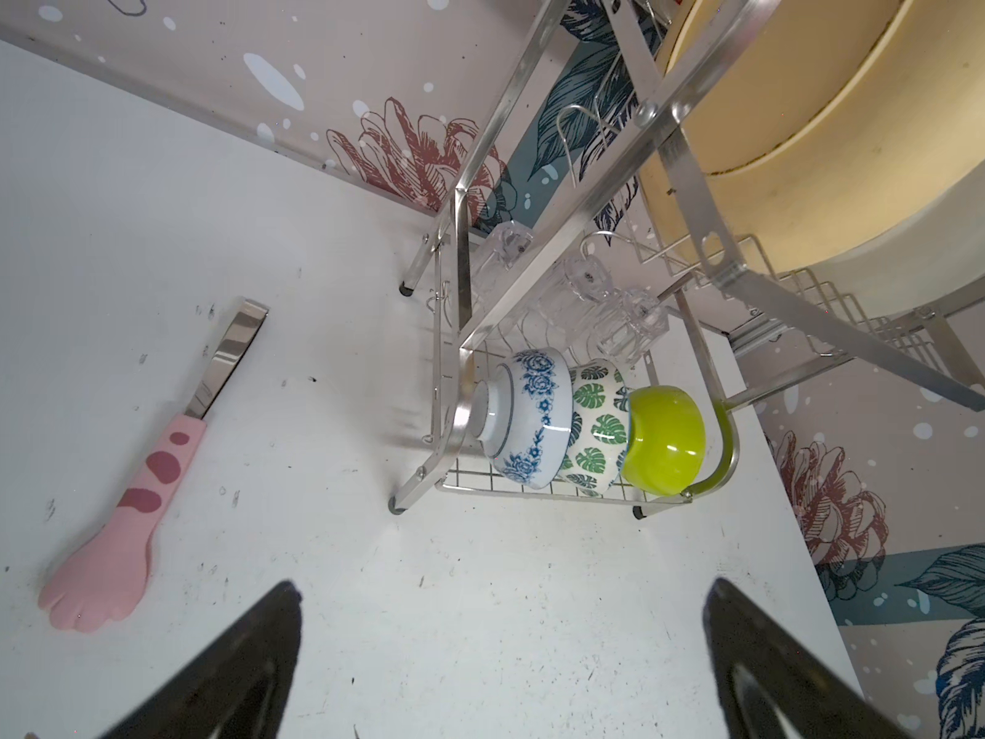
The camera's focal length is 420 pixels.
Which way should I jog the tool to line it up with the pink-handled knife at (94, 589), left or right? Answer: left
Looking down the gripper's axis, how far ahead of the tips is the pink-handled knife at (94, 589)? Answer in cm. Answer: roughly 10.1 cm
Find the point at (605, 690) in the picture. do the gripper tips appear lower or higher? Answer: higher
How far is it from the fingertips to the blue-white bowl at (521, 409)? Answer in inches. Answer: roughly 8.9 in
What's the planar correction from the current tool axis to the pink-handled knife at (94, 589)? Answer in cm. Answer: left 23.4 cm; down 13.1 cm
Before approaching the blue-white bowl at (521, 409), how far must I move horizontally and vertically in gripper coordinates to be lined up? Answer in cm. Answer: right 1.9 cm; down 8.6 cm
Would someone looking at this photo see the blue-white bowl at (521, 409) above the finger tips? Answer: yes
